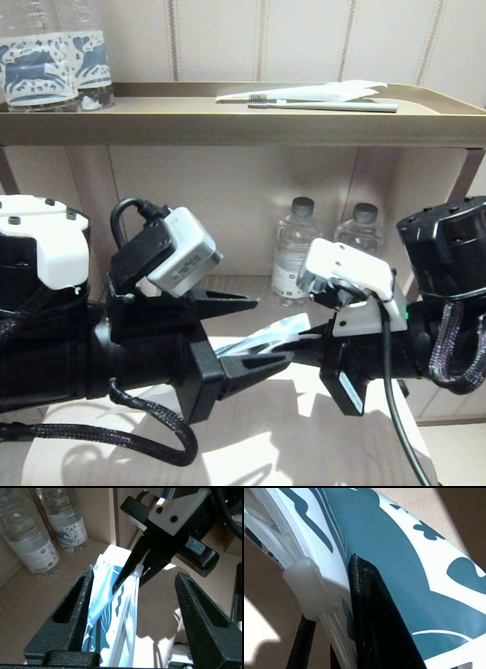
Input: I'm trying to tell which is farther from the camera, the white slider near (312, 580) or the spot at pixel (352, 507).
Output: the spot at pixel (352, 507)
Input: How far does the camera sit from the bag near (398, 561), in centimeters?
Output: 12.2 centimetres
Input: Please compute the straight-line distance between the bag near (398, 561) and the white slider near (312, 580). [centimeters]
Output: 4.1 centimetres
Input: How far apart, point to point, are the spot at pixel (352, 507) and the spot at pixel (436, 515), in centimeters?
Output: 16.1 centimetres
